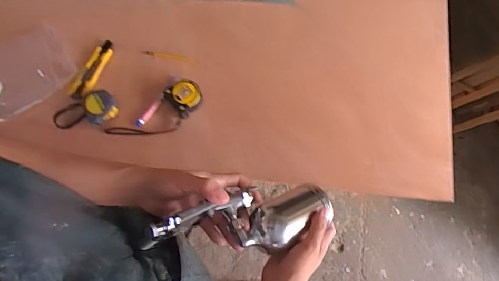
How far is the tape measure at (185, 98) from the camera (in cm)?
75.7
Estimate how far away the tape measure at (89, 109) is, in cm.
73.6
